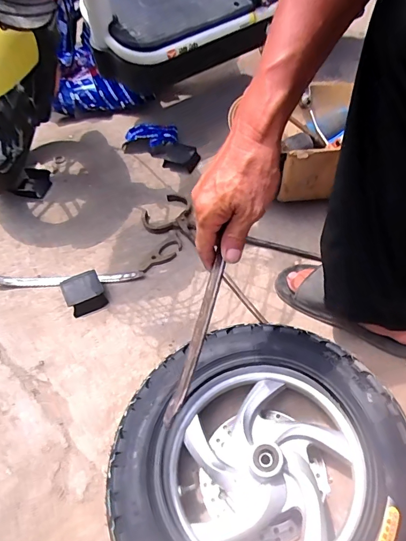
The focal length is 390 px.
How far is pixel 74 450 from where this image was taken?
0.587m

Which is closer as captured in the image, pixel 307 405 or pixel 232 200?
pixel 232 200

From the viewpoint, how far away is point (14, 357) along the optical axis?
0.681 m

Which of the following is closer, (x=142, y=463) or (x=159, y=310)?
(x=142, y=463)

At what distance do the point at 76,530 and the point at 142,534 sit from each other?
15.4 centimetres

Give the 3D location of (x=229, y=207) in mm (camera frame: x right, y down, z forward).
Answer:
(27, -59, 369)

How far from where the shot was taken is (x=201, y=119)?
122.4 centimetres

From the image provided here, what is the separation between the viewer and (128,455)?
480 mm

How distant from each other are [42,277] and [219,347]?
0.417 m

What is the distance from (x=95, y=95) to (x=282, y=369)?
93.2 cm

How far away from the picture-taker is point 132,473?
18.31 inches

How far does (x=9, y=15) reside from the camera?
0.490 meters

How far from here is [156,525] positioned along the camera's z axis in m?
0.428

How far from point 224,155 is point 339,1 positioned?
15.4 cm

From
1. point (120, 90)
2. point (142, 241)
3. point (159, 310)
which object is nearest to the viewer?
point (159, 310)

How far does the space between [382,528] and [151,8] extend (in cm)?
104.7

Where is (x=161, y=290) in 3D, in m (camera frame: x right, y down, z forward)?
(-0.076, 0.040, 0.757)

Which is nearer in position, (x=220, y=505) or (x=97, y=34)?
(x=220, y=505)

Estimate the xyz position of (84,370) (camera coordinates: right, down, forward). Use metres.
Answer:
(-0.195, 0.170, 0.666)

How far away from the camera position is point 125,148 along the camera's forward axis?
1.023 meters

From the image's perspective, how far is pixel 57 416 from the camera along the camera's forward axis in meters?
0.619

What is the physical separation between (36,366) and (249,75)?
110.3cm

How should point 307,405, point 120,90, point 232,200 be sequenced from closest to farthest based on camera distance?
1. point 232,200
2. point 307,405
3. point 120,90
